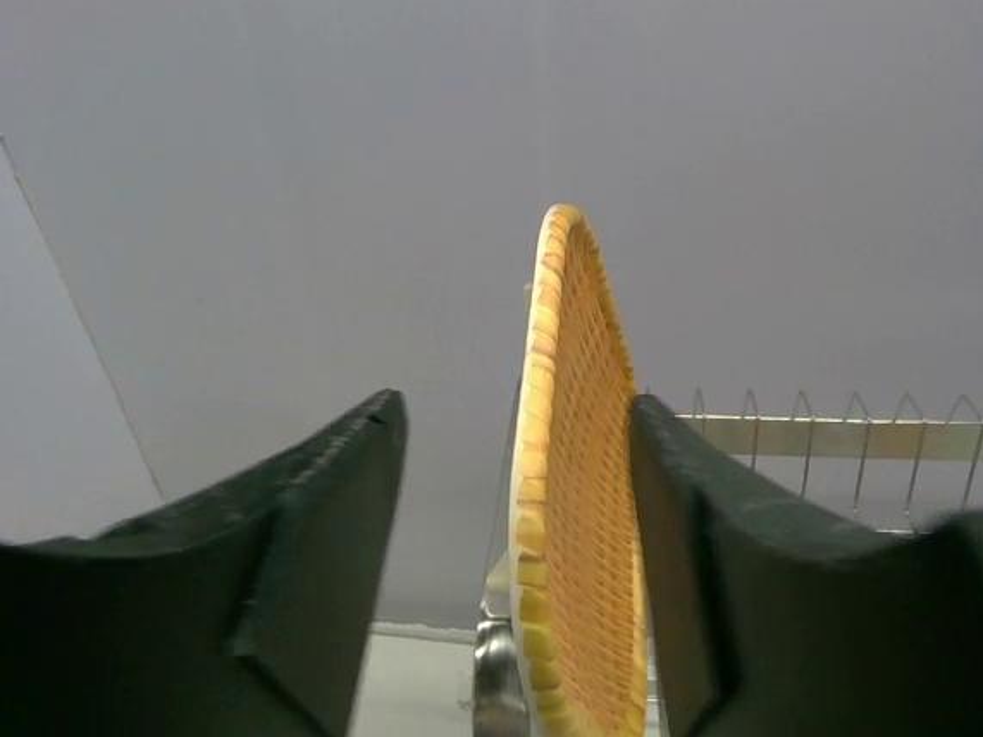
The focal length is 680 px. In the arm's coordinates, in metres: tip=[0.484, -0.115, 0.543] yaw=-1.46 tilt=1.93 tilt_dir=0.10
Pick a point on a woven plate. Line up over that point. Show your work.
Woven plate: at (579, 610)
Spot straight below the gripper: (517, 535)
Error right in the image ≈ 0.018 m
Error up in the image ≈ 0.018 m, after correcting for the viewing angle (in raw pixels, the point is below the landing spot)
Image right, in the arm's axes = (cos(yaw), sin(yaw)) = (cos(-1.46), sin(-1.46)) = (0.111, -0.994)
Image up, in the arm's axes = (-sin(yaw), cos(yaw)) = (0.994, 0.111)
Move = error right × image right + error up × image up = 0.018 × (0.111, -0.994) + 0.018 × (0.994, 0.111) = (0.020, -0.016) m
Target = tip + move = (0.484, -0.115) + (0.020, -0.016) = (0.504, -0.131) m
Distance to move = √(0.020² + (-0.016)²) = 0.026 m
Lined up to begin with (within 0.02 m)? 0.026 ≥ 0.02, so no
